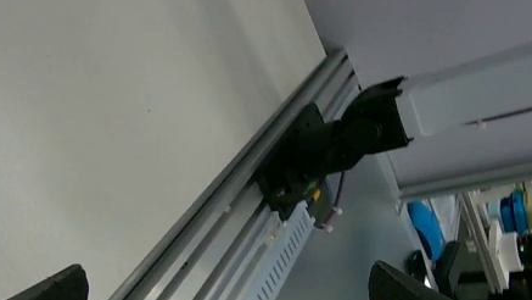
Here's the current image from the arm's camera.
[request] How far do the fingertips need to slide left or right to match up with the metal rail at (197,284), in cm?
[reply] left 2.6
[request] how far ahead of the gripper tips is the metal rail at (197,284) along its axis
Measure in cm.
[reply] 14.7
